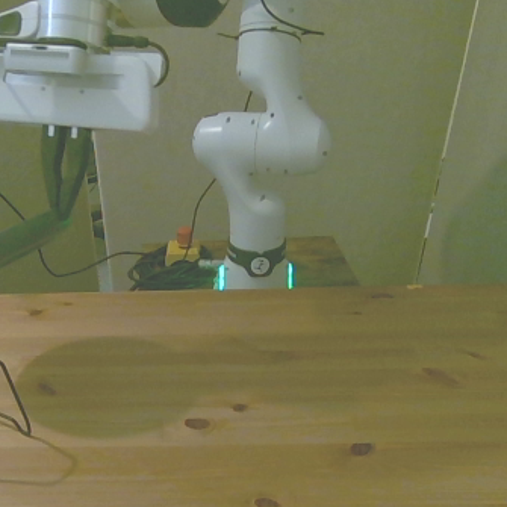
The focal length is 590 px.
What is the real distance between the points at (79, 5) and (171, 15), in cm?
11.2
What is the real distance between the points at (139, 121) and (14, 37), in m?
0.159
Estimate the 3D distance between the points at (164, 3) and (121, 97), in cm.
12.1
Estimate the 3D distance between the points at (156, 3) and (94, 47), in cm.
9.1
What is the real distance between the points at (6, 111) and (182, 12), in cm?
21.8
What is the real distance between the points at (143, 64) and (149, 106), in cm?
4.1
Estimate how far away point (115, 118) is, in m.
0.613
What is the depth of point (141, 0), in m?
0.641
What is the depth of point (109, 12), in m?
0.606
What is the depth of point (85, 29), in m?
0.591
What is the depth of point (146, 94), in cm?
60.0
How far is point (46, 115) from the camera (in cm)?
63.3
